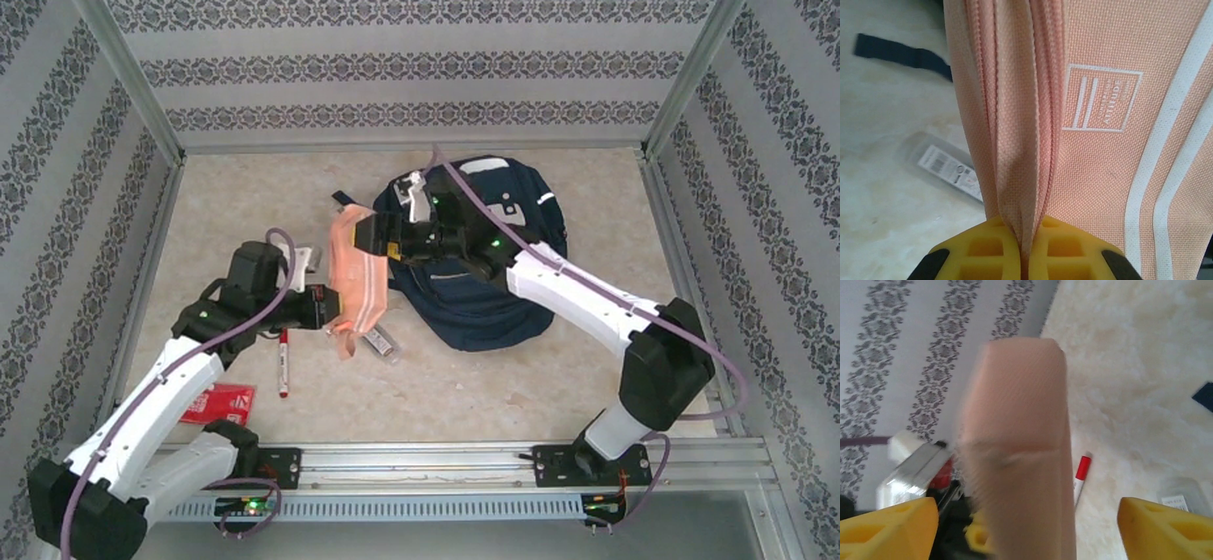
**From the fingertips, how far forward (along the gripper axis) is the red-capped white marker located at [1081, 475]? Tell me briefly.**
23.2 cm or so.

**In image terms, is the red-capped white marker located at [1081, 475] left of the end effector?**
no

